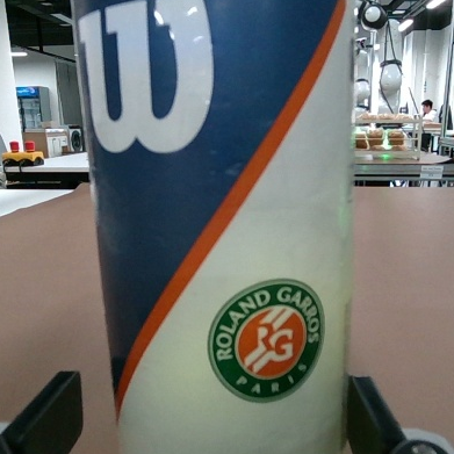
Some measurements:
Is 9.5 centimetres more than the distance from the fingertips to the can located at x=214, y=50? No.
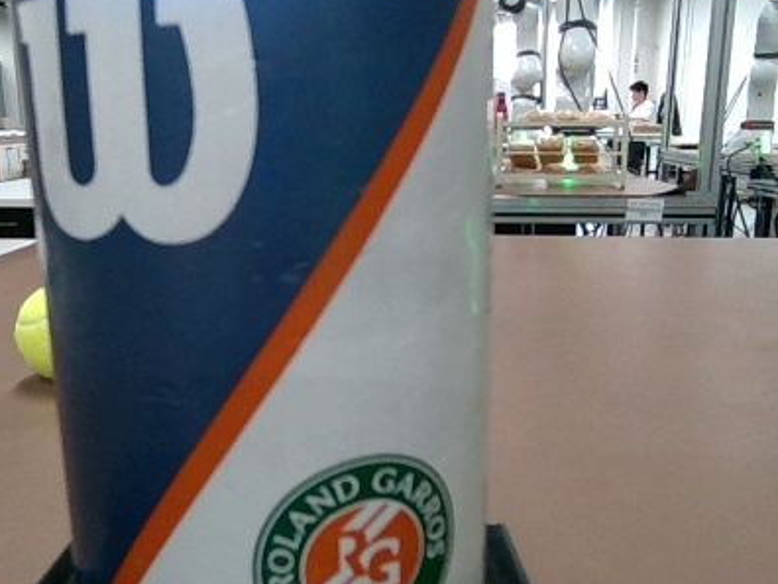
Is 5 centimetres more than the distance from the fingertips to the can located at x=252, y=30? No.
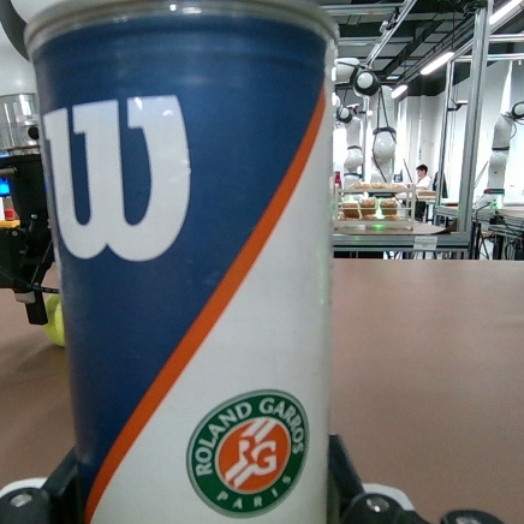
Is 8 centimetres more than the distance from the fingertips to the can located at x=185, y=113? No.
